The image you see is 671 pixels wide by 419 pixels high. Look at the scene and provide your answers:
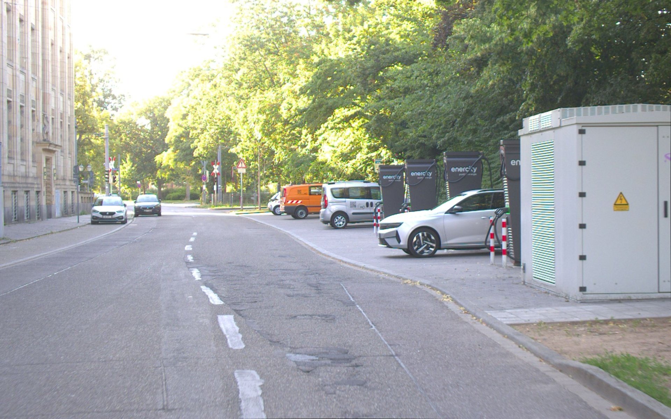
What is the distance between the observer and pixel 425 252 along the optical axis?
85.5 ft

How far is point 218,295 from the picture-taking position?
16.9 m

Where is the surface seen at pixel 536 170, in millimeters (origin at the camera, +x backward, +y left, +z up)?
(-17872, -3042, 511)

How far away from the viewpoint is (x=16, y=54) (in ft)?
176

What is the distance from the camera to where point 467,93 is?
3993 cm

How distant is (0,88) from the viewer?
165ft

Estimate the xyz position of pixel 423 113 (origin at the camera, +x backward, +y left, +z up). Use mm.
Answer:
(-46950, -3517, 3567)

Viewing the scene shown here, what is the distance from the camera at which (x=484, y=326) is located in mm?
13316

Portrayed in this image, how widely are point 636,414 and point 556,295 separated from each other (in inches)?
332

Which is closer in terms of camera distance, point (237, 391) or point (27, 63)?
point (237, 391)

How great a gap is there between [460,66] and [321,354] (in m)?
32.7

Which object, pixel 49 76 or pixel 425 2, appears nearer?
pixel 425 2

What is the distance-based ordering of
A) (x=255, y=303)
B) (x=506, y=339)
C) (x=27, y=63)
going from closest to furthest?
(x=506, y=339) < (x=255, y=303) < (x=27, y=63)

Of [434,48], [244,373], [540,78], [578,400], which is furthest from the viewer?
[434,48]

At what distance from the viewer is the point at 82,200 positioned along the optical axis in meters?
75.9

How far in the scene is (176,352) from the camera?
11026 millimetres

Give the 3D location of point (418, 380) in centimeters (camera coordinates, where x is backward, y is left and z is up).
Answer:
(-944, -68, -137)

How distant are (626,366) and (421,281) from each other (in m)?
10.7

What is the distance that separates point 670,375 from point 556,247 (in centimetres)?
754

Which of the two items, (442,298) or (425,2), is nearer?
(442,298)

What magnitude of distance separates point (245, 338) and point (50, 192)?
52.8m

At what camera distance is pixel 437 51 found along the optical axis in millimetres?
41688

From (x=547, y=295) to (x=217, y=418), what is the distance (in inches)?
368
